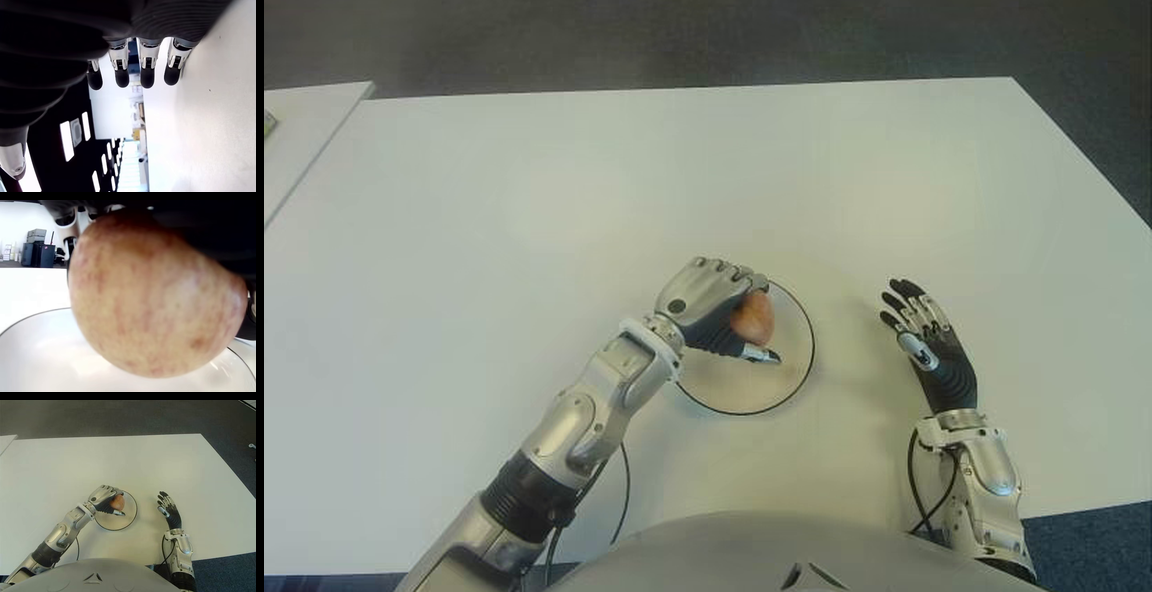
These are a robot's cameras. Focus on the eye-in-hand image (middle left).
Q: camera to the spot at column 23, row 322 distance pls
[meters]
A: 0.103 m.
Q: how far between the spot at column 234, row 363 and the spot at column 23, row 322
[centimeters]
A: 22.8 cm.
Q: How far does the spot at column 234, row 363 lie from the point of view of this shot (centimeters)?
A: 15.9 cm.
